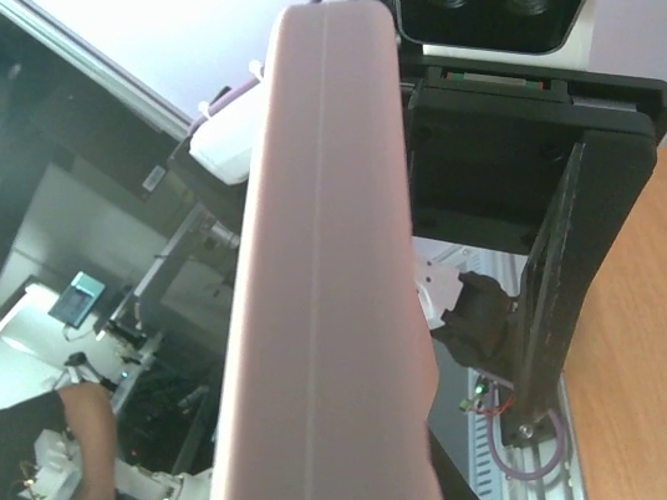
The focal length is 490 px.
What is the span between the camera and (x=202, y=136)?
0.415 m

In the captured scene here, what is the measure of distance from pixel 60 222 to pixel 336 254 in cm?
366.1

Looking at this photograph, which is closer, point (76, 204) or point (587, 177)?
point (587, 177)

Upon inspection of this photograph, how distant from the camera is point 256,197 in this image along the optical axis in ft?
0.240

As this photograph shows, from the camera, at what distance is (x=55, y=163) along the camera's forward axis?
308.1 centimetres

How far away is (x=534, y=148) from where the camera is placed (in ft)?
0.478

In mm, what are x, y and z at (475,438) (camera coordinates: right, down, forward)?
(170, 225, 576)

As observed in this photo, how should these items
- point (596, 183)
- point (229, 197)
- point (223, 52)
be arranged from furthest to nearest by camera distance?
1. point (223, 52)
2. point (229, 197)
3. point (596, 183)

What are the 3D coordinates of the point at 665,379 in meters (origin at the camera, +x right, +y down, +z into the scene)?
(0.304, 0.119, 0.435)

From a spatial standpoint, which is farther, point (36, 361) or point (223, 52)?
point (36, 361)

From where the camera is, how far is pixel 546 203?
0.163 m

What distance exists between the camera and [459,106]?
0.466ft

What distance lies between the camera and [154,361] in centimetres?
329.8

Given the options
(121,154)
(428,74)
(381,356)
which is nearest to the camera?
(381,356)

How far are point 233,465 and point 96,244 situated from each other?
3.598m

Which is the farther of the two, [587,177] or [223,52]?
[223,52]

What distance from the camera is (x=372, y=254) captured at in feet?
0.216

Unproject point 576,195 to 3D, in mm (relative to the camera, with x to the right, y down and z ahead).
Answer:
(65, -15, 129)

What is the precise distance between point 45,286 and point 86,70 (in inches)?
125.87

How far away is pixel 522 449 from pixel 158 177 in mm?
715

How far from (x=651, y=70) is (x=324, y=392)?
744mm

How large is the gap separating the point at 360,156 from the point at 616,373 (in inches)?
20.12

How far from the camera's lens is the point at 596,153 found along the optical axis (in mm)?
130
